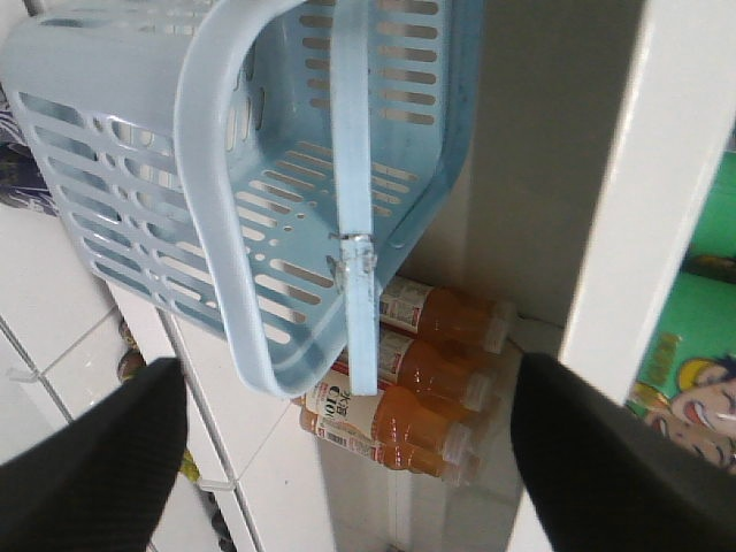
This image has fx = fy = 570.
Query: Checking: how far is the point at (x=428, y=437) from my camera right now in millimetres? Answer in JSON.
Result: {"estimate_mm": 591}
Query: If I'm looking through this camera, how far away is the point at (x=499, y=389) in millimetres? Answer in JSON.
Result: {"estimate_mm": 673}
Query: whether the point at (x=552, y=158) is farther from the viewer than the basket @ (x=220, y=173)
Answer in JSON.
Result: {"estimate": true}
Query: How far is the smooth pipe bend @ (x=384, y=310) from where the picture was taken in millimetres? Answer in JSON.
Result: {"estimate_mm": null}
